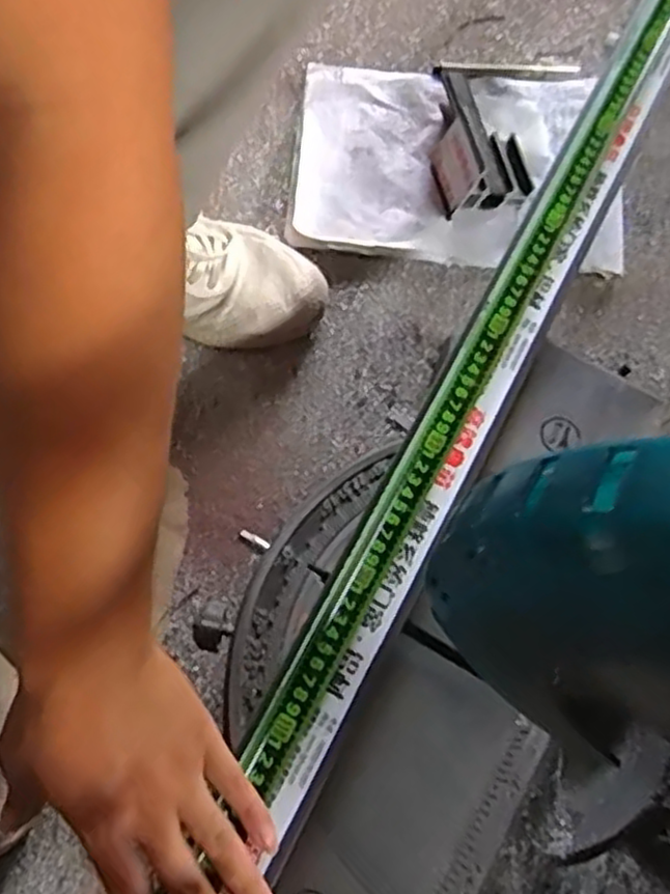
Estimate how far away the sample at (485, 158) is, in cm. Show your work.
Edge pixels: (442, 64), (490, 209)
Physical size ≈ 13.6 cm
Apparent size = √((490 - 442)² + (209 - 64)²) = 153 px
Focal length ≈ 730 px
Depth = focal length × physical size / apparent size = 730 × 13.6 / 153 = 64.9 cm
